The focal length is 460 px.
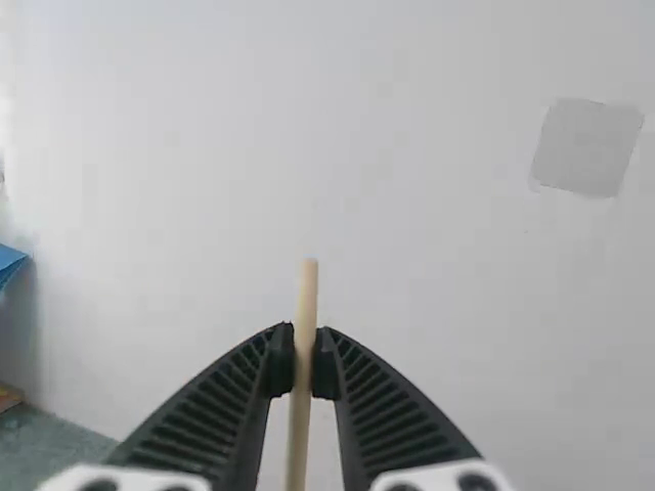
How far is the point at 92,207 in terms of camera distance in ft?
1.479

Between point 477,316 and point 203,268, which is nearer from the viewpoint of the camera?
point 477,316

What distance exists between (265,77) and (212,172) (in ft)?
0.305

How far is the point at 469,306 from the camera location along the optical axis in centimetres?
35.2

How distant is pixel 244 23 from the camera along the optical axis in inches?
14.04

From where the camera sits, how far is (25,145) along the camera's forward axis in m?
0.461

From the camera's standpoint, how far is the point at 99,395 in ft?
1.666

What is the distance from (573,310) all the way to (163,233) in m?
0.350

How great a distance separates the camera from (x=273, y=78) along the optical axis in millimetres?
359

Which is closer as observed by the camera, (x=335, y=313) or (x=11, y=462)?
(x=335, y=313)

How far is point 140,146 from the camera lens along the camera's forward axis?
0.416 metres

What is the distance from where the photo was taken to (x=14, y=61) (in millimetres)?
441

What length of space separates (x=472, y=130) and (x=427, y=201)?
5.8 cm

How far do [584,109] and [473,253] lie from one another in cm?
11.8

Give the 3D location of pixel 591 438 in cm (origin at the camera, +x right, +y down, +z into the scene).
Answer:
(18.8, 14.3, 34.4)

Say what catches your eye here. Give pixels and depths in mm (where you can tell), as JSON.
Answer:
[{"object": "pale wall", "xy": [461, 257], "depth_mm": 345}, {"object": "single chopstick", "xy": [308, 297]}]

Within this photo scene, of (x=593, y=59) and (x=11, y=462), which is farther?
(x=11, y=462)

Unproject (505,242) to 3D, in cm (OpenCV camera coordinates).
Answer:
(12.0, -0.2, 33.2)
